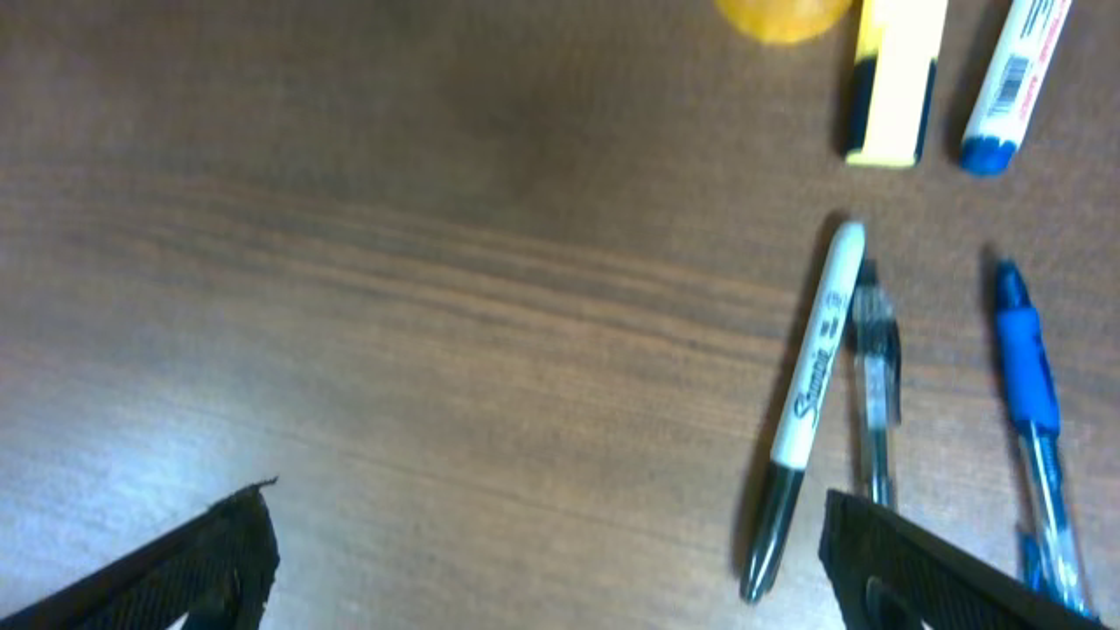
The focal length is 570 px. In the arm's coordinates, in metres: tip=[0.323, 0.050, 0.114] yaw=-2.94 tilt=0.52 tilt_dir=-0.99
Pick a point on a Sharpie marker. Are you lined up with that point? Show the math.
Sharpie marker: at (805, 403)
Where the gripper would land: (624, 422)
Error right in the image ≈ 0.063 m
Error up in the image ≈ 0.010 m
Image right, in the arm's axes = (cos(yaw), sin(yaw)) = (cos(-2.94), sin(-2.94)) = (-0.980, -0.200)
Image up, in the arm's axes = (-sin(yaw), cos(yaw)) = (0.200, -0.980)
Move = error right * image right + error up * image up = 0.063 * (-0.980, -0.200) + 0.010 * (0.200, -0.980) = (-0.060, -0.022) m
Goal = tip + move = (0.323, 0.050) + (-0.060, -0.022) = (0.263, 0.028) m
Length of the move = sqrt((-0.060)^2 + (-0.022)^2) = 0.064 m
Lined up (within 0.02 m)? 0.064 >= 0.02, so no
